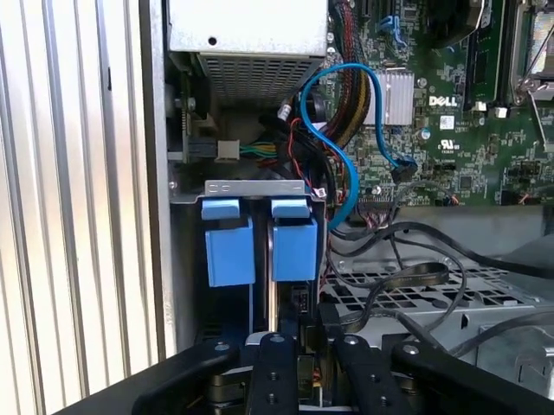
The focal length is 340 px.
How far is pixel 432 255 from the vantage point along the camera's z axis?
1.075 ft

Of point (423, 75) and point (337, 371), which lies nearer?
point (337, 371)

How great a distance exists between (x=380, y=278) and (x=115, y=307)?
23.9 cm

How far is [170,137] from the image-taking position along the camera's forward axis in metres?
0.155

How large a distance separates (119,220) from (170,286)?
18.3 centimetres

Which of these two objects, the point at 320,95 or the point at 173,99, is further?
the point at 320,95

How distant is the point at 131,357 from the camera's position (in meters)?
0.322

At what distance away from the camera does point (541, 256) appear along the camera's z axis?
0.254 meters

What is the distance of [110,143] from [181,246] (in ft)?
0.573

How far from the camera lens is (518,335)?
0.674 ft

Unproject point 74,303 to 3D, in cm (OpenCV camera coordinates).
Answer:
(-18.5, 8.3, 30.8)

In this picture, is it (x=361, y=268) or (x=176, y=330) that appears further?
(x=361, y=268)

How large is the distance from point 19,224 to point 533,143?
1.516 ft

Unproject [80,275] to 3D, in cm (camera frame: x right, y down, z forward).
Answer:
(-17.6, 5.7, 30.4)

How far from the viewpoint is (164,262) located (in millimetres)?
142

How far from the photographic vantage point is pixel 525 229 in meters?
0.337

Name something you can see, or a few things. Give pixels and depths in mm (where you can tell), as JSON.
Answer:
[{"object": "green circuit board", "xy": [450, 111], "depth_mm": 296}, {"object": "glossy light-blue data cable", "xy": [352, 173]}, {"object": "disk", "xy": [293, 248], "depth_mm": 157}, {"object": "ribbed silver heat sink", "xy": [400, 94], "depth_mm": 282}, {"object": "twin blue carrier", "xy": [228, 250], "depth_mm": 155}]

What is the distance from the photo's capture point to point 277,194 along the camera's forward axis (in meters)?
0.153
